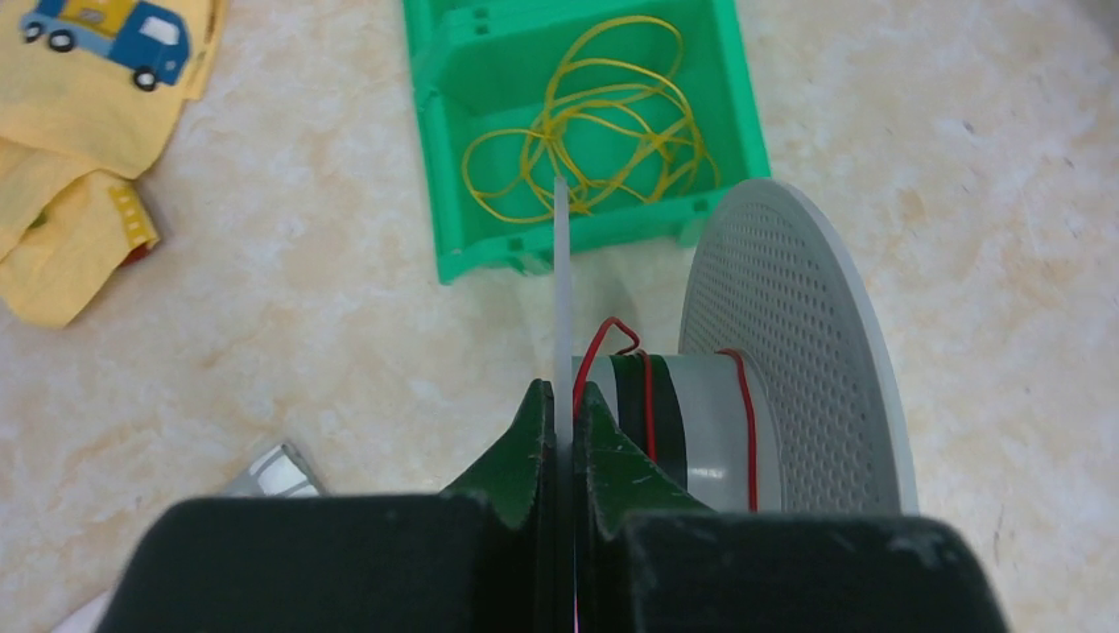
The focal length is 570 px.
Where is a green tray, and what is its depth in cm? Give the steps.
Location: (430, 158)
Edges: (423, 142), (757, 103)
Apparent span = sqrt((757 - 423)**2 + (142 - 103)**2) = 336 px
True span ~ 18.2 cm
Depth = focal length * true span / apparent span = 570 * 18.2 / 336 = 30.9 cm
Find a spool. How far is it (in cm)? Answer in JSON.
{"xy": [779, 356], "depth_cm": 15.6}
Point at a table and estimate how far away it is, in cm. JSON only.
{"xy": [924, 158], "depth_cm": 33.0}
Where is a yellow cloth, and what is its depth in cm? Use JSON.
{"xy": [93, 119], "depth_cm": 37.7}
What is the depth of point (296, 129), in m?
0.382
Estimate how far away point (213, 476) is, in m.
0.365
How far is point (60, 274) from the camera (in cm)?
36.8
